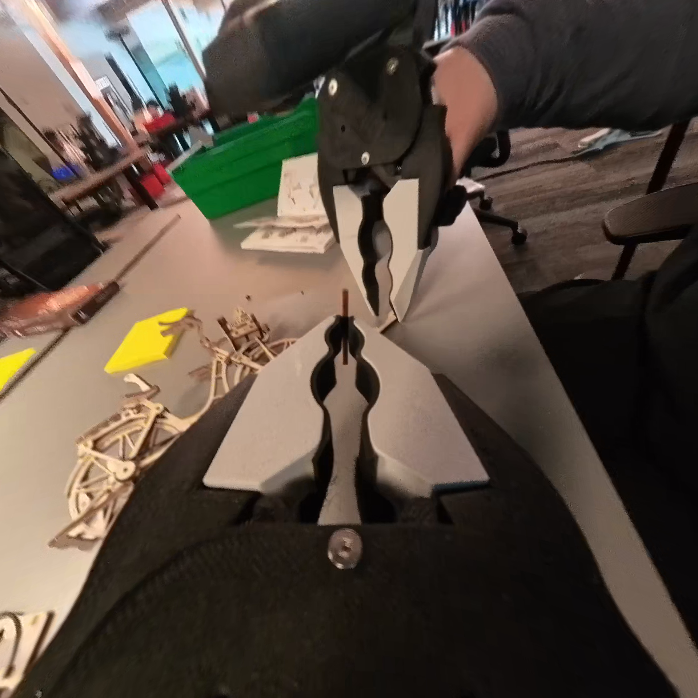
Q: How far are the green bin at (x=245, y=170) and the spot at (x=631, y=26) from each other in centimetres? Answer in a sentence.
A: Taking depth into account, the green bin at (x=245, y=170) and the spot at (x=631, y=26) are 52.1 cm apart.
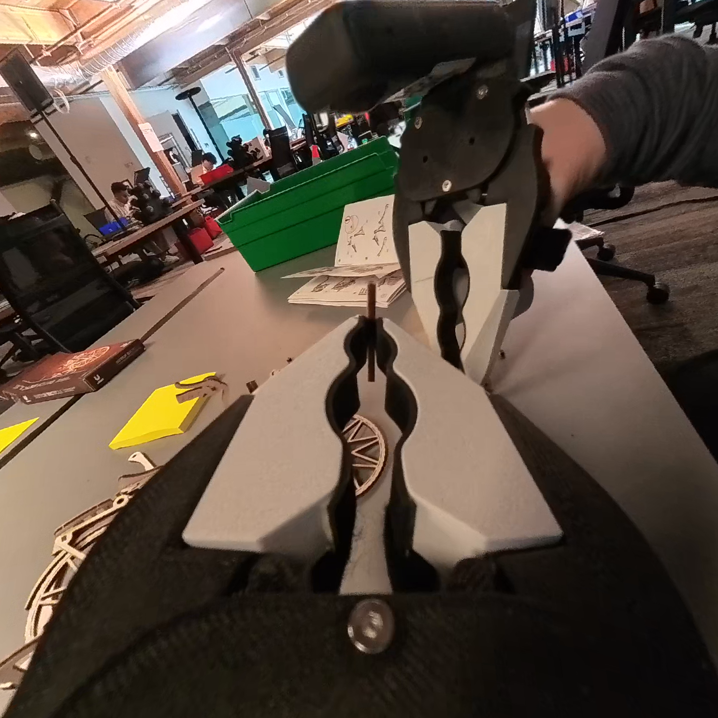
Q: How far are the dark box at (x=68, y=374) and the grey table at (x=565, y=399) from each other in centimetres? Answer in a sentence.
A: Taking depth into account, the dark box at (x=68, y=374) and the grey table at (x=565, y=399) are 59.4 cm apart.
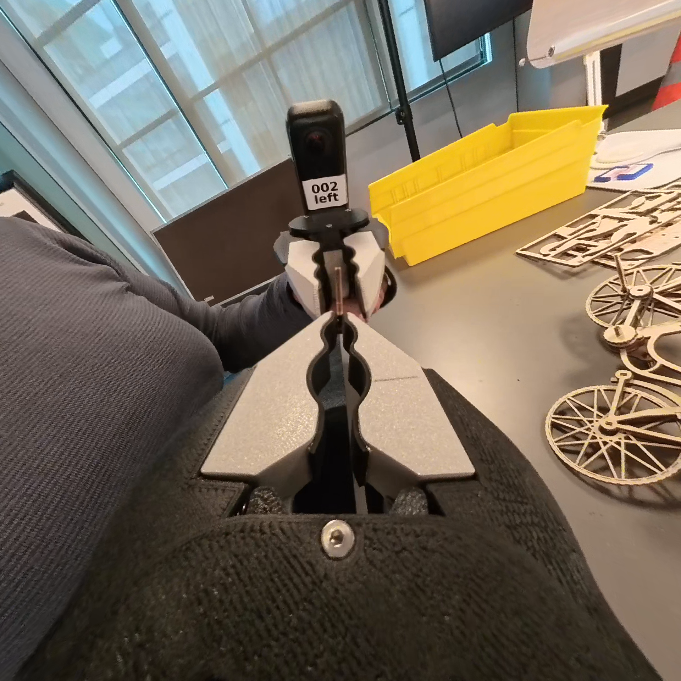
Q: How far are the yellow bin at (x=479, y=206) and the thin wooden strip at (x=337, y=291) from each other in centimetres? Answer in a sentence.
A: Taking depth into account, the yellow bin at (x=479, y=206) and the thin wooden strip at (x=337, y=291) are 36.3 cm apart.
